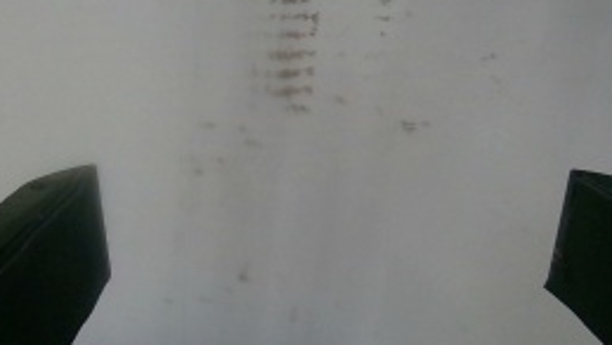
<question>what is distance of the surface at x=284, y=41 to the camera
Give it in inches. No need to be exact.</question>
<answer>12 inches</answer>
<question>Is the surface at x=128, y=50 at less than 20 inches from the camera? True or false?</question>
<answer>true</answer>
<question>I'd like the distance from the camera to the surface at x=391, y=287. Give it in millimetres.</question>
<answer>325 millimetres</answer>
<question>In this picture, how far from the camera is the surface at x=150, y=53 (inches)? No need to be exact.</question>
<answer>13 inches</answer>
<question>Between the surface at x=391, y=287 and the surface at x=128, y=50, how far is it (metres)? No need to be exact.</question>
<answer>0.23 metres</answer>
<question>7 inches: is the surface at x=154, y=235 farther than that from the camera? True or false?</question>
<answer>true</answer>
